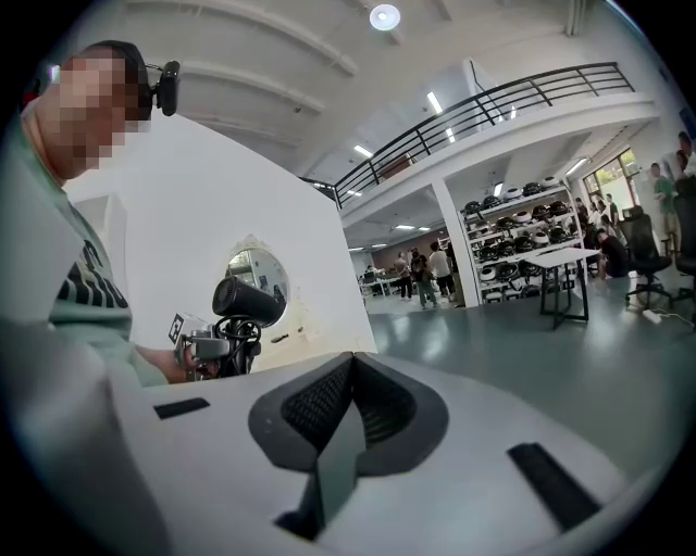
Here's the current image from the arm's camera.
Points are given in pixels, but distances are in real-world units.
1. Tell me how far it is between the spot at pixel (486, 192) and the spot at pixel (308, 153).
566 centimeters.
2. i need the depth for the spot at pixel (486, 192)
341 centimeters.
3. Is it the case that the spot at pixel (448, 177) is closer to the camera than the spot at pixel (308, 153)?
Yes.
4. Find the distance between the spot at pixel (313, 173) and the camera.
587 centimeters.
